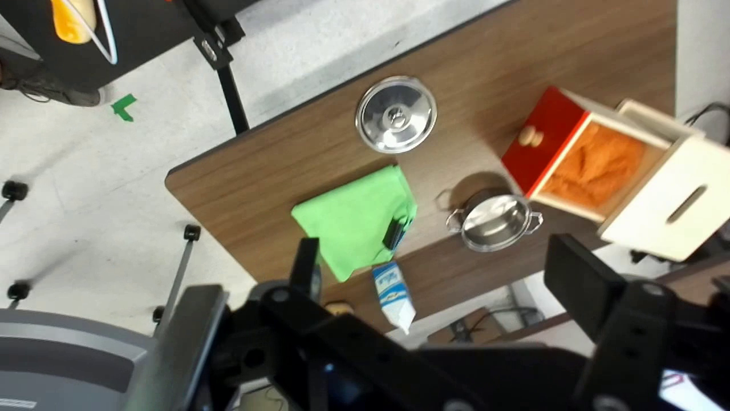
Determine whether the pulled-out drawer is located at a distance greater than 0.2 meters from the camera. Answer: Yes
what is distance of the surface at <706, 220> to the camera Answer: Approx. 0.504 meters
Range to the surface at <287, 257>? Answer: Approx. 0.608 meters
